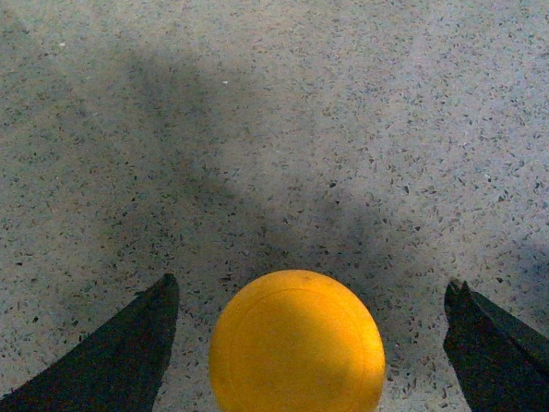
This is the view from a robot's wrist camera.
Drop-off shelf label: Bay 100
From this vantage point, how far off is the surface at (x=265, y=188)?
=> 17.6 cm
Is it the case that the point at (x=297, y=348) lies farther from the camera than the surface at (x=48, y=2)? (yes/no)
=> no
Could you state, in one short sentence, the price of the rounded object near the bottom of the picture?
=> The price of the object cannot be determined from the photograph.
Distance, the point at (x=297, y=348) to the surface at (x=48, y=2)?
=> 29.9 cm
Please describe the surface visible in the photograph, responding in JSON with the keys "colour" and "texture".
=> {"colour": "grey", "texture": "speckled"}
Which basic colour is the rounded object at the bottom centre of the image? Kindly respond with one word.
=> Orange
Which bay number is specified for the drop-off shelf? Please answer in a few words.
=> Bay 100
